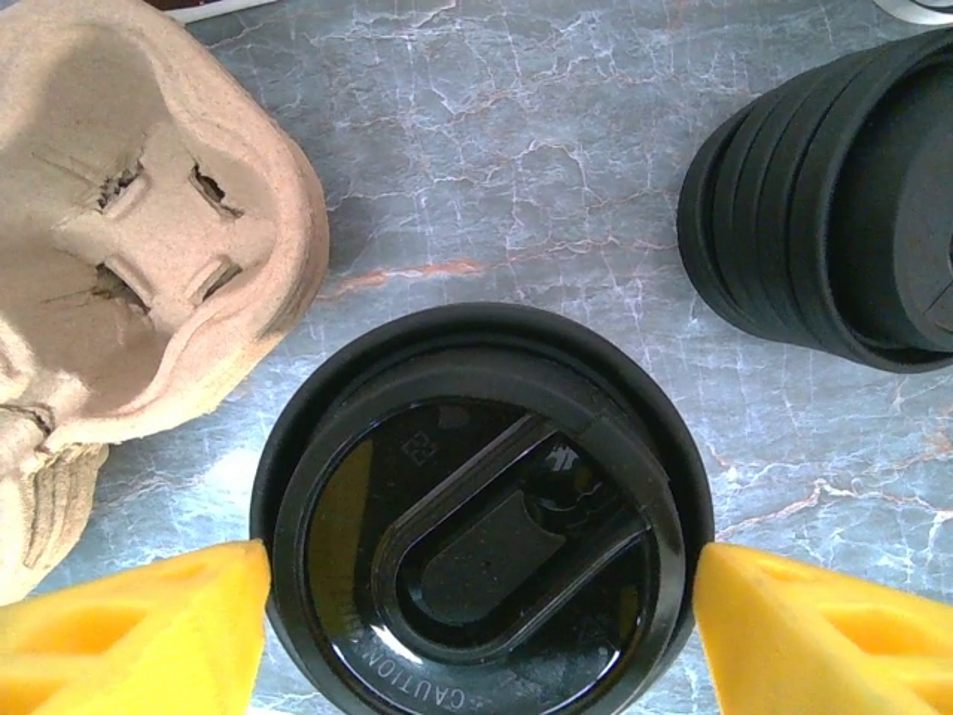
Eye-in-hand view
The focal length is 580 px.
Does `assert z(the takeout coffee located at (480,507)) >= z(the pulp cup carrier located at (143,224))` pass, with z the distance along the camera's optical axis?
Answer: No
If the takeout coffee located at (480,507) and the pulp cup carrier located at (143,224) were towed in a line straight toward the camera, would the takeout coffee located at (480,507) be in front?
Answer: Yes
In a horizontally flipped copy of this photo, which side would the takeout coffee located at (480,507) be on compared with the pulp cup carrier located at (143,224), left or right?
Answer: Left
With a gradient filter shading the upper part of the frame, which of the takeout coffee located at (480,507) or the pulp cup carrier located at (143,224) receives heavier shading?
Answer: The pulp cup carrier
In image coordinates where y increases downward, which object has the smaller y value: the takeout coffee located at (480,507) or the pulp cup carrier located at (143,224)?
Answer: The pulp cup carrier
